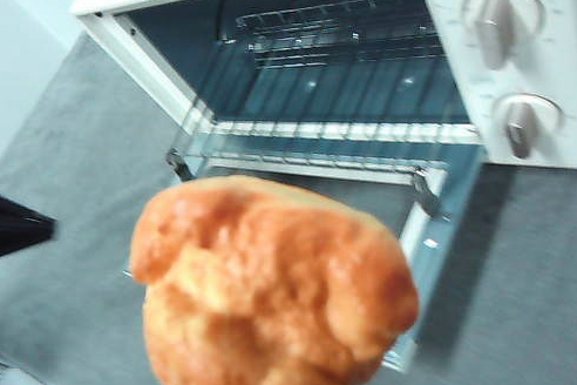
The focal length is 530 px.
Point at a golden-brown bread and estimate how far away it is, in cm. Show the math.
Location: (269, 308)
Opposite edges: (141, 215), (371, 376)
Size in the image = sqrt((371 - 141)^2 + (376 - 215)^2) = 281 px
Actual size: about 4.7 cm
Distance = focal length * actual size / size in the image = 530 * 4.7 / 281 = 8.9 cm
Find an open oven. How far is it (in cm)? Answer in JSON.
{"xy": [527, 82], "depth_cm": 28.3}
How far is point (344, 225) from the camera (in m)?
0.086
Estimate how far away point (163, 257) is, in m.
0.087
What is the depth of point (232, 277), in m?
0.081
